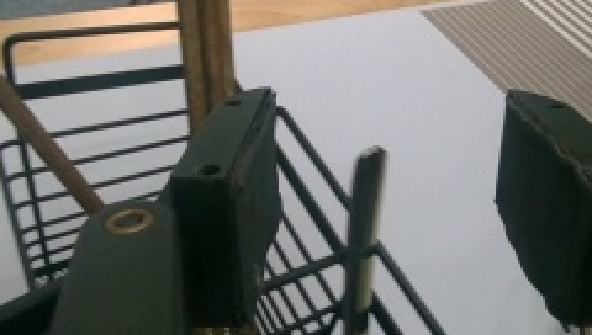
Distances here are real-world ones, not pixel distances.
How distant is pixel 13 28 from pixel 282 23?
0.216 meters

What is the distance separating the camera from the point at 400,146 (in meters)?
0.385

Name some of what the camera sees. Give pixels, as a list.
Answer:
- basket [324, 264]

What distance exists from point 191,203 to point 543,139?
57 mm

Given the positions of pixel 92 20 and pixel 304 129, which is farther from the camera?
pixel 92 20

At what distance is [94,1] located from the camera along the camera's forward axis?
1503 mm

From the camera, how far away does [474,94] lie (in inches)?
17.52

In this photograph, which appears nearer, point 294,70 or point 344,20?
point 294,70

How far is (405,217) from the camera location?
341 mm

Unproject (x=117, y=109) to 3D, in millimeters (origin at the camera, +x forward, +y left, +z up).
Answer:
(361, 116, 38)

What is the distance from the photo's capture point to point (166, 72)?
0.198 metres

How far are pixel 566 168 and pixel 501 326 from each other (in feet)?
0.829

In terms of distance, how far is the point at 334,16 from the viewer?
521mm

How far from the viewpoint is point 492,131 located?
416 millimetres

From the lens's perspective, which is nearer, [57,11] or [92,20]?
[92,20]

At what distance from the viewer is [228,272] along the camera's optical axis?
0.082 m

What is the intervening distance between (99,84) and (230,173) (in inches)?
5.14

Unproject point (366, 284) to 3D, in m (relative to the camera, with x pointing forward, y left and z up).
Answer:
(0.138, -0.018, -0.030)
